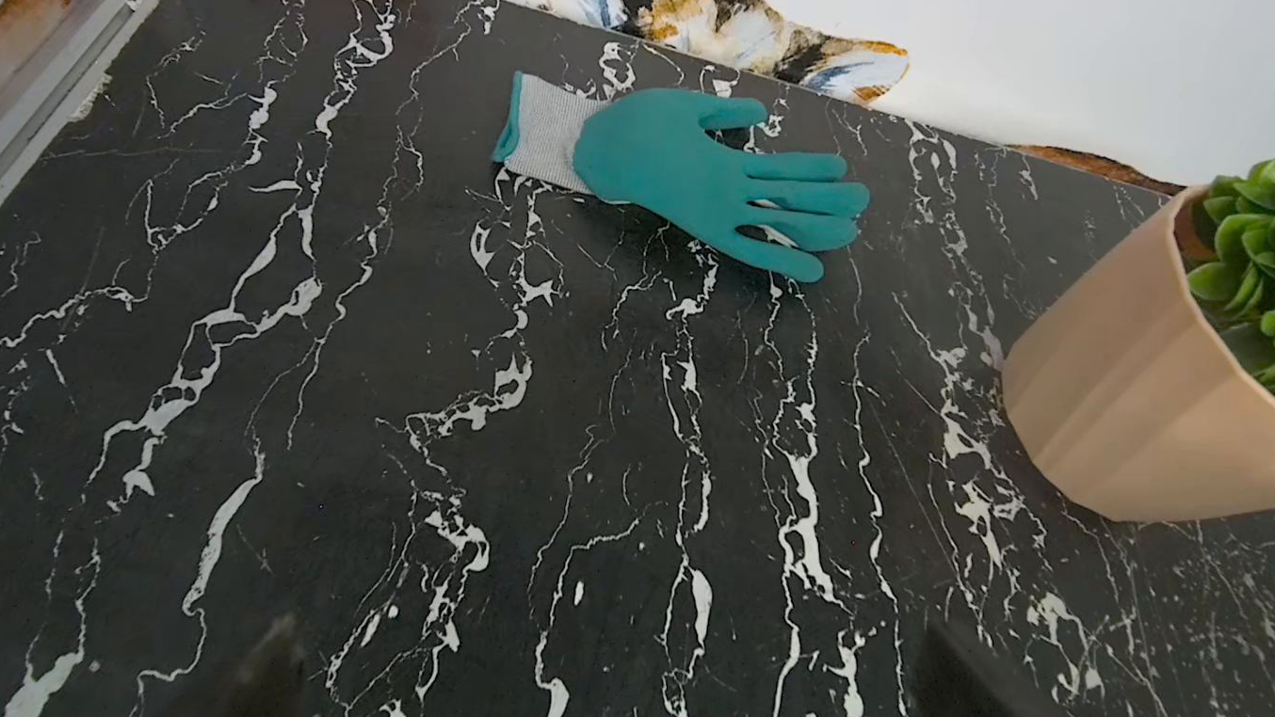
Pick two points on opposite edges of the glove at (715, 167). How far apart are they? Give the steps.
Actual size: about 21.4 cm
Edge pixels: (514, 89), (854, 222)
Size in pixels = sqrt((854 - 514)^2 + (222 - 89)^2) = 365 px
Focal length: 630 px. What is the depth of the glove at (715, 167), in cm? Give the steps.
Depth = focal length * actual size / size in pixels = 630 * 21.4 / 365 = 36.9 cm
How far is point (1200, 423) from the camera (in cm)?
25.9
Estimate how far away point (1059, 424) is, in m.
0.318
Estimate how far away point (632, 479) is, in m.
0.294
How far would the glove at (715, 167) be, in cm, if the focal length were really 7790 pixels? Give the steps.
Depth = focal length * actual size / size in pixels = 7790 * 21.4 / 365 = 456.7 cm
